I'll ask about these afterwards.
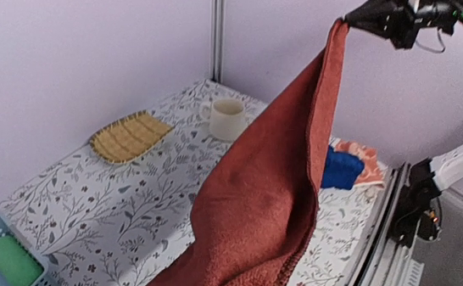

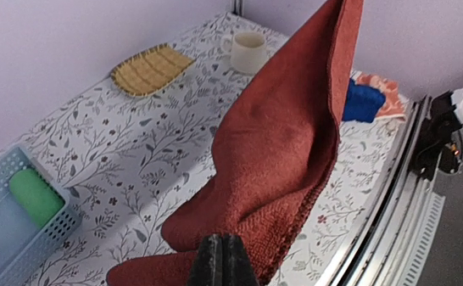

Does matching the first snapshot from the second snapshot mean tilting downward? no
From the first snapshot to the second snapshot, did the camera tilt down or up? down
